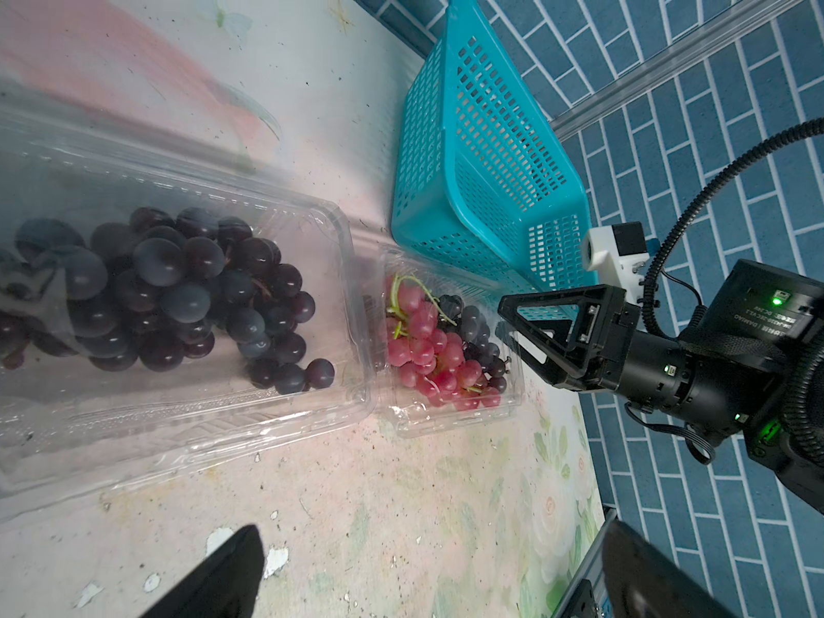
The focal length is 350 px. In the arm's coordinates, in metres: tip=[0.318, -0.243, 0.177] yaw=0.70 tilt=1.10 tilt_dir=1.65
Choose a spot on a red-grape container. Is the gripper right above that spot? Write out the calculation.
Red-grape container: at (60, 430)
Where the gripper would land: (214, 492)
Gap right in the picture ~ -0.070 m
Gap up in the picture ~ 0.029 m
Picture right, in the arm's axes = (cos(yaw), sin(yaw)) = (cos(0.70), sin(0.70)) = (0.765, 0.644)
Picture up, in the arm's axes = (-sin(yaw), cos(yaw)) = (-0.644, 0.765)
Move = gap right * picture right + gap up * picture up = -0.070 * (0.765, 0.644) + 0.029 * (-0.644, 0.765) = (-0.072, -0.023) m
New position = tip + move = (0.318, -0.243) + (-0.072, -0.023) = (0.246, -0.266) m
Length of the move = sqrt((-0.072)**2 + (-0.023)**2) = 0.076 m
Lined up (within 0.02 m)? 0.076 >= 0.02, so no
